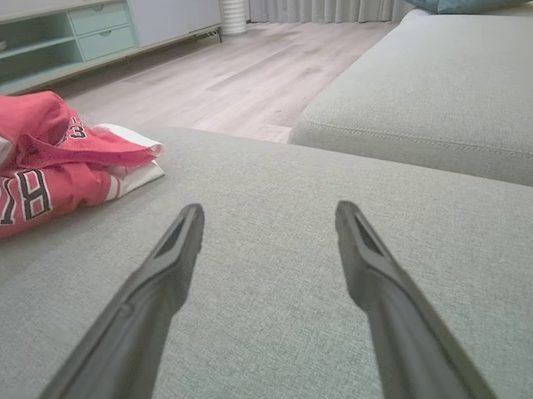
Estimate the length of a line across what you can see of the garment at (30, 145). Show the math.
True size ~ 12.9 cm
Edges: (13, 96), (55, 217)
Size in the image = sqrt((55 - 13)**2 + (217 - 96)**2) = 128 px
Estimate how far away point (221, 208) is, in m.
0.316
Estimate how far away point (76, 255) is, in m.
0.286
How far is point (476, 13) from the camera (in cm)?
127.2
